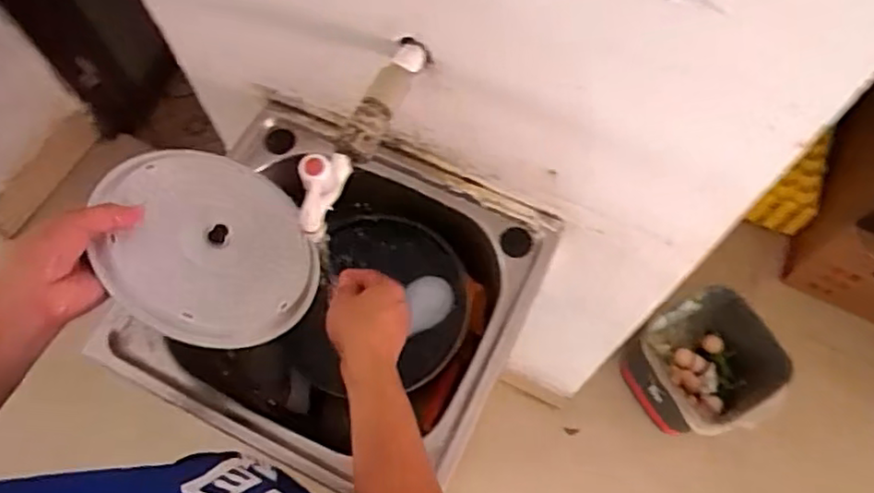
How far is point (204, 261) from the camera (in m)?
0.596
